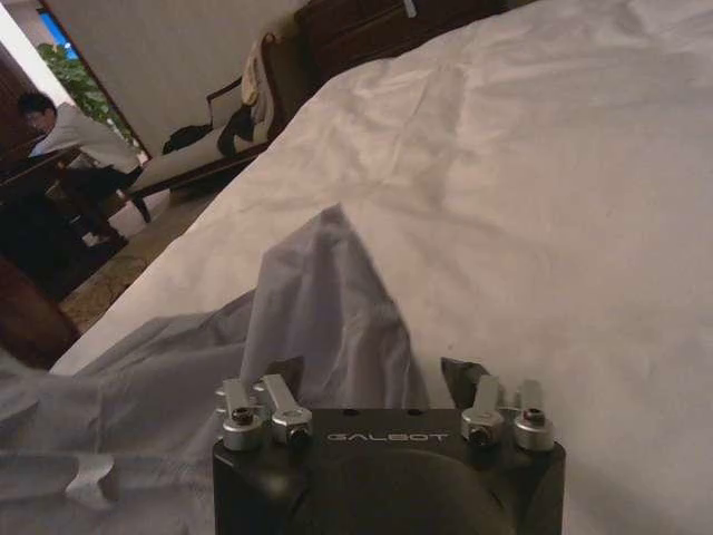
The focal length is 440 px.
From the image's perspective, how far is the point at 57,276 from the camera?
10.716 feet

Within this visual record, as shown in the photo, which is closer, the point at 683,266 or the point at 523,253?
the point at 683,266

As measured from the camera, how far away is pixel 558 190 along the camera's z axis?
1.292 ft

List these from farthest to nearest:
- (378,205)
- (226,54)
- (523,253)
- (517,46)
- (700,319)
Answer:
(226,54)
(517,46)
(378,205)
(523,253)
(700,319)

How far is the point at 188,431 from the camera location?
0.917ft

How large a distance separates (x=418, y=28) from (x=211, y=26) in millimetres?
1762

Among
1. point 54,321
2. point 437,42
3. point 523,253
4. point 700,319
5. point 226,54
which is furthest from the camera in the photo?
point 226,54

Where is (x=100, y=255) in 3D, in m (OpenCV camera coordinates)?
(-1.939, -0.115, 3.360)

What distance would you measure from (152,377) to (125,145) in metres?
3.726

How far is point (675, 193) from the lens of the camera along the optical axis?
0.326 meters

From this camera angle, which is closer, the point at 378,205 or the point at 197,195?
the point at 378,205

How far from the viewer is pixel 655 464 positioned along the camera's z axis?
0.195 m

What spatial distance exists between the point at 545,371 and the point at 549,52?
69.0cm

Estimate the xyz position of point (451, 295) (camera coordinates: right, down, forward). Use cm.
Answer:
(8.2, 2.1, 35.4)

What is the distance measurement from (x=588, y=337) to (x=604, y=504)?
105 mm

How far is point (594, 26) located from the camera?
0.774 m

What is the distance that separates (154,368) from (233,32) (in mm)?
3706

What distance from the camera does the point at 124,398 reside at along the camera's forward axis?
28.5 centimetres

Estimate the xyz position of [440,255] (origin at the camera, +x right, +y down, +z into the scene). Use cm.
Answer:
(8.1, -1.4, 39.7)

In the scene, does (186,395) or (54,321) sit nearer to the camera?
(186,395)

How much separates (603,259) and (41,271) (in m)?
3.749

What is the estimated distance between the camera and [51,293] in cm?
305.8

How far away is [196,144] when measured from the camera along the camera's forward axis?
331.1 centimetres
